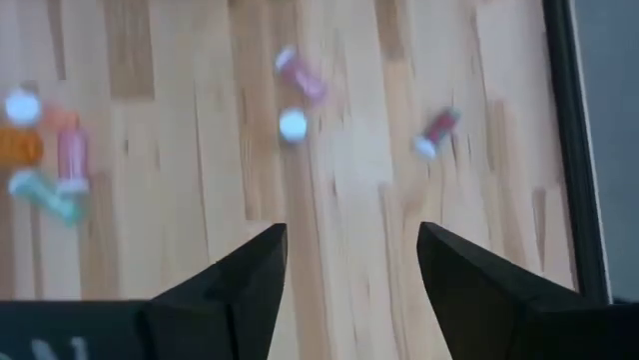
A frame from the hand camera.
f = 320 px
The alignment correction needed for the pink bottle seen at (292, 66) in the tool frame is 4.9 centimetres to the left and 4.9 centimetres up.
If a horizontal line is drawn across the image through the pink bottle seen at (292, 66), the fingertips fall below it.
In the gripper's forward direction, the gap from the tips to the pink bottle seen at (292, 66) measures 29.9 centimetres.
